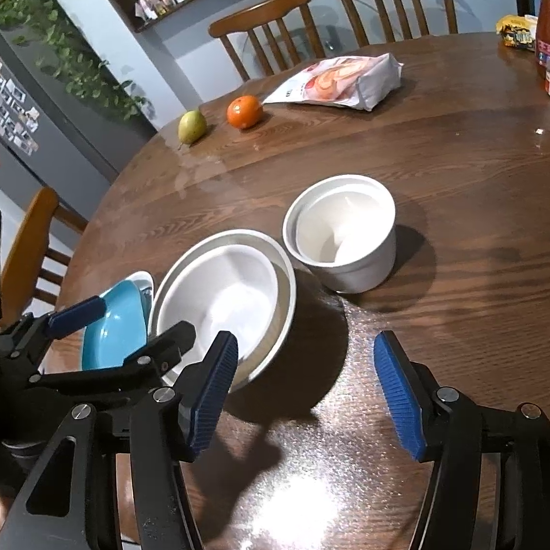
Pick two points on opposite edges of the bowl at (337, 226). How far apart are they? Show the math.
Real span ≈ 8.0 cm
Edge pixels: (282, 234), (394, 233)
Apparent span = √((394 - 282)² + (234 - 233)²) = 112 px
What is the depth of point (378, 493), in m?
0.154
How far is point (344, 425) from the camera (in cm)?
18.9
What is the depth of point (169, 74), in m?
1.118
